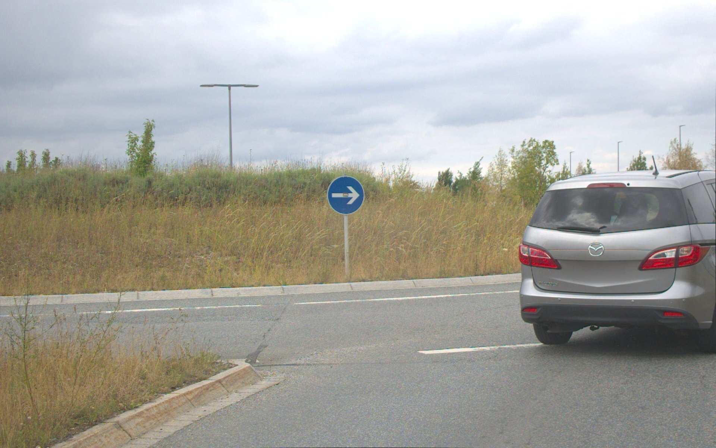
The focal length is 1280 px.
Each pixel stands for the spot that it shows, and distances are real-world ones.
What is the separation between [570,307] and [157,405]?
3.85 m

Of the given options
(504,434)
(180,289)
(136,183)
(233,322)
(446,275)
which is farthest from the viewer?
(136,183)

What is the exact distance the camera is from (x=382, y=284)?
1833 centimetres

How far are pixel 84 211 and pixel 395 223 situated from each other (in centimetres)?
559

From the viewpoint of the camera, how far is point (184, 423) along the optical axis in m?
8.40

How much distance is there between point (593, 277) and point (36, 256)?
12410 millimetres

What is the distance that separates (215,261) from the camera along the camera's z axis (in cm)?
2080

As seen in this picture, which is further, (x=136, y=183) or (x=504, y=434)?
(x=136, y=183)

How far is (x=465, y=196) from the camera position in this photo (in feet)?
97.7

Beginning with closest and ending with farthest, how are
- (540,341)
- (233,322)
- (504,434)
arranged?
(504,434), (540,341), (233,322)

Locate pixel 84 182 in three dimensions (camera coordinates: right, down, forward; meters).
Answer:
(-5.29, -0.71, 24.97)

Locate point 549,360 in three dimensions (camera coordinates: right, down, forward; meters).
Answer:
(1.70, 1.23, 11.24)

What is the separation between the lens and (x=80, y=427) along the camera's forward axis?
7718 millimetres

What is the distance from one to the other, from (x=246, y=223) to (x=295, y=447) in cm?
1486

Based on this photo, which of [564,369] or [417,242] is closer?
[564,369]

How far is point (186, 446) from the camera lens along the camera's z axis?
25.2 ft

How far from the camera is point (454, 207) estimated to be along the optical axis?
27185 millimetres

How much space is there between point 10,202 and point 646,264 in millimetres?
17595

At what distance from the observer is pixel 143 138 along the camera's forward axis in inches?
1120

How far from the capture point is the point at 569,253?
10.8m

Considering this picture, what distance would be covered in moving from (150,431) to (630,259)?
14.6 feet

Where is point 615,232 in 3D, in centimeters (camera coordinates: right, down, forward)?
(218, 11, 1072)

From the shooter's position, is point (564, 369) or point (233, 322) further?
point (233, 322)
